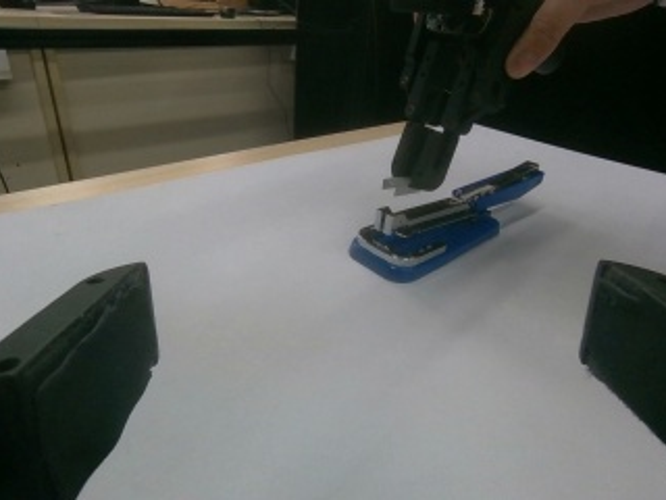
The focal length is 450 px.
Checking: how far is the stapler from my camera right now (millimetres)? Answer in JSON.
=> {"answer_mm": 344}
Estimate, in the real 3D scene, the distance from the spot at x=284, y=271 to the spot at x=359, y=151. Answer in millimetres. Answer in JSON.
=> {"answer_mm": 286}
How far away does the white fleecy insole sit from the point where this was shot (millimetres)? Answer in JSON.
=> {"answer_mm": null}
